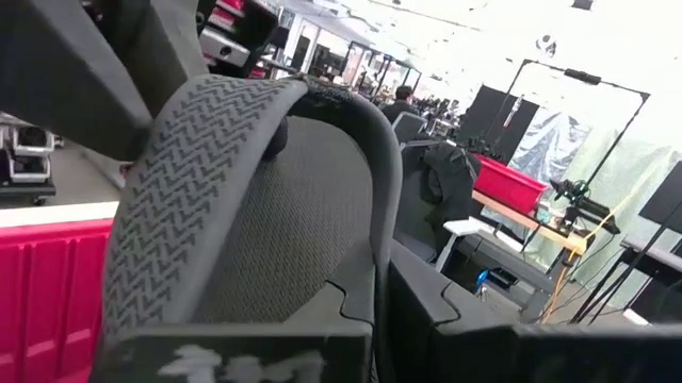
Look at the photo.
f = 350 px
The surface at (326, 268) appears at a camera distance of 11.5cm.
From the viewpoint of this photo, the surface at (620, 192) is 268.5cm away.
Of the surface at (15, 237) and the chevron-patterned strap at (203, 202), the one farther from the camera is the surface at (15, 237).
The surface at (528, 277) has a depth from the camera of 224.7cm.
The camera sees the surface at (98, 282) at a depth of 35.8cm.
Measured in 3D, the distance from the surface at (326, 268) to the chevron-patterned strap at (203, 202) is 5.1cm.
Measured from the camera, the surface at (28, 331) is 32.8cm away.
